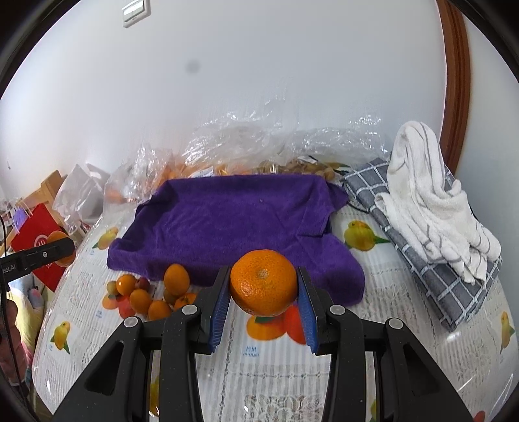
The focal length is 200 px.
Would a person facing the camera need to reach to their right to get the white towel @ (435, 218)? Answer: no
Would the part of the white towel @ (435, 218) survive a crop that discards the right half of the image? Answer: no
